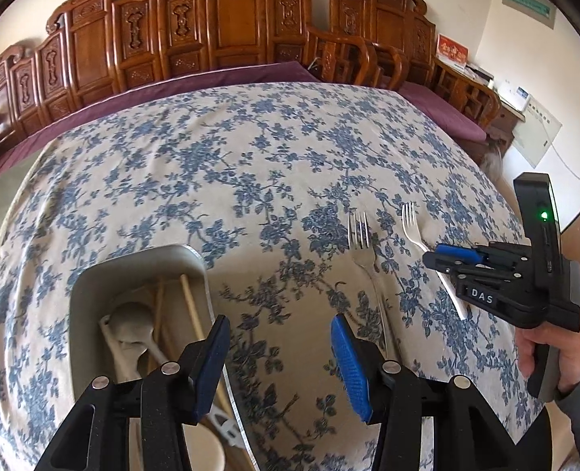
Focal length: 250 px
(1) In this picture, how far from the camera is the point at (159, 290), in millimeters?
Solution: 200 mm
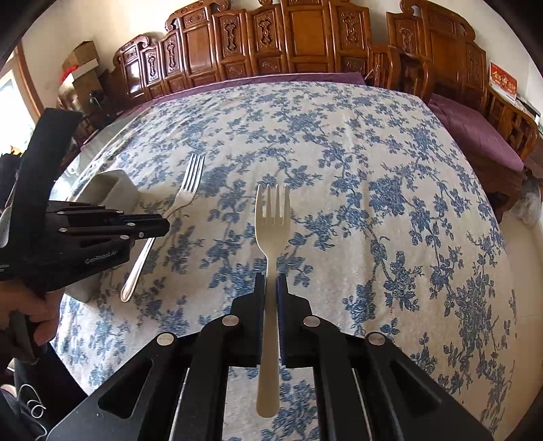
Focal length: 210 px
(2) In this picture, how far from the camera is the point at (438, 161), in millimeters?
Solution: 244 mm
